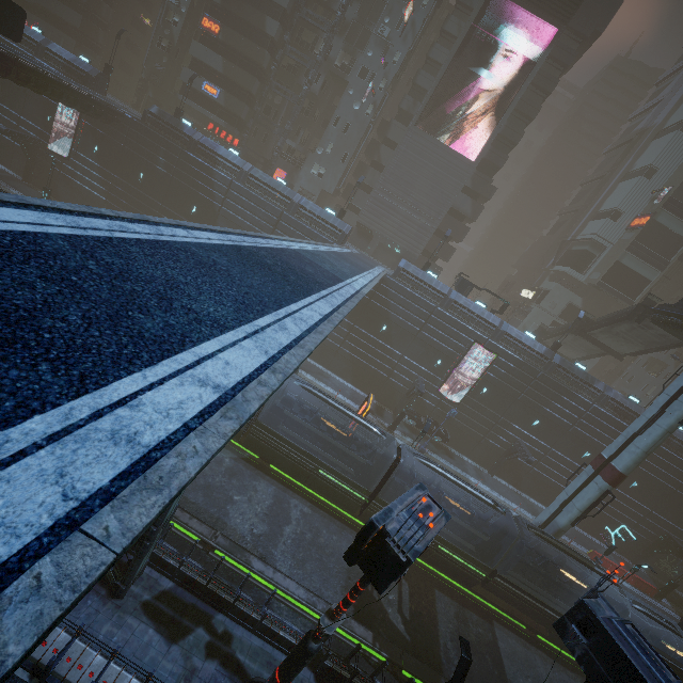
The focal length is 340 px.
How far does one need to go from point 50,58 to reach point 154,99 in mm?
12521

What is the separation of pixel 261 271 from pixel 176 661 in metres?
12.8

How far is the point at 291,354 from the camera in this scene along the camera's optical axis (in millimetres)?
5508

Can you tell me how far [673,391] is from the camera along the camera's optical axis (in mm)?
20984

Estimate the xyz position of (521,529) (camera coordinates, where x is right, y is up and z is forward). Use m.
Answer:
(14.37, -15.05, 27.28)

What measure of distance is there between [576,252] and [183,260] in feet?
192

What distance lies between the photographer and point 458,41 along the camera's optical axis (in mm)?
37375

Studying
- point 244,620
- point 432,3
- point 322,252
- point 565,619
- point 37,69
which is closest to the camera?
point 565,619

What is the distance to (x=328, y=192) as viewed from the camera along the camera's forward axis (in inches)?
1802

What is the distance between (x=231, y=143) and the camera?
44.9 meters

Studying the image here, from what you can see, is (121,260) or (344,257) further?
(344,257)

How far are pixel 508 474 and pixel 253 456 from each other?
2890 cm

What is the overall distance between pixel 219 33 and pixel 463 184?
33523mm

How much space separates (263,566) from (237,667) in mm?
3960

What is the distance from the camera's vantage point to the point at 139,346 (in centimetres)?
368

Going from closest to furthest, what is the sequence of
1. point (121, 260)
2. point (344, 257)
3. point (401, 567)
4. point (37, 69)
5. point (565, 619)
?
point (121, 260) < point (401, 567) < point (565, 619) < point (344, 257) < point (37, 69)

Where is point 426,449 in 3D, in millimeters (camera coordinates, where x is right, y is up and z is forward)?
(8043, -10269, 32375)

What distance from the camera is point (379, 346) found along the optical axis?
3569 centimetres

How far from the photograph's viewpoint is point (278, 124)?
44188 mm

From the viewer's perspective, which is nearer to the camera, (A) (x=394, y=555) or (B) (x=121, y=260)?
(B) (x=121, y=260)

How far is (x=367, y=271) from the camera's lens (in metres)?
24.8

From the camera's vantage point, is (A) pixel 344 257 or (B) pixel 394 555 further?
(A) pixel 344 257

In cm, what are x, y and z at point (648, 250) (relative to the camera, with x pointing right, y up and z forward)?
(3939, 1171, 4384)
